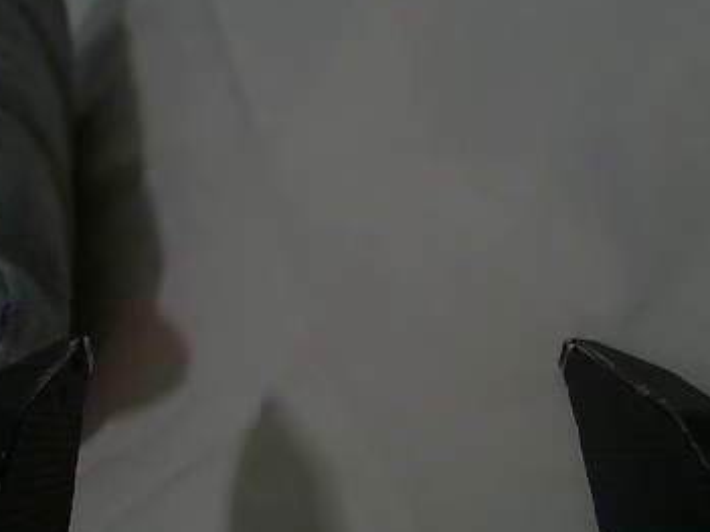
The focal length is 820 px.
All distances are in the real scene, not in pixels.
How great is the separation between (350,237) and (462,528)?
0.058 m

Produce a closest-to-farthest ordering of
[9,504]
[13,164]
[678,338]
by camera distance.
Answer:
[9,504] → [678,338] → [13,164]

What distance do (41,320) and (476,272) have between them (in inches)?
3.15

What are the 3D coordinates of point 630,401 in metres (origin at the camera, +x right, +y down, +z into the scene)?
(0.031, 0.015, 0.098)

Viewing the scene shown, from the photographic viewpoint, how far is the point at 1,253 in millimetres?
146

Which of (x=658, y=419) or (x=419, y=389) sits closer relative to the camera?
(x=658, y=419)

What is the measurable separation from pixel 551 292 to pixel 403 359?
27mm

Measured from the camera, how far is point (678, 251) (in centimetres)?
12.1

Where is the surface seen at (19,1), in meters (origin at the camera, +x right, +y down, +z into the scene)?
(-0.111, -0.088, 0.259)

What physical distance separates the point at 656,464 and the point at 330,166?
0.315ft

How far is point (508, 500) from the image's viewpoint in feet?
0.402

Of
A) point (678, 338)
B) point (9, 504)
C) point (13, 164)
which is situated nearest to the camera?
point (9, 504)

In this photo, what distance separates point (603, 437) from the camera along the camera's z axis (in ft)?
0.338

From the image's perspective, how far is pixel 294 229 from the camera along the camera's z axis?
169mm

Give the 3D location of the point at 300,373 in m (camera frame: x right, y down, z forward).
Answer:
(-0.010, 0.020, 0.152)

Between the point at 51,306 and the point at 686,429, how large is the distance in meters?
0.114

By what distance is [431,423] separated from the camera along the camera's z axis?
134mm

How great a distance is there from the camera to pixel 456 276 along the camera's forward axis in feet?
0.458

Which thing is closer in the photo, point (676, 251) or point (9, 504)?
point (9, 504)

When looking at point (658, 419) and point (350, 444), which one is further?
point (350, 444)

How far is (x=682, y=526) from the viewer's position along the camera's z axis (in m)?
0.087

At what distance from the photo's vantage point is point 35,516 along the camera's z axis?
8.4cm
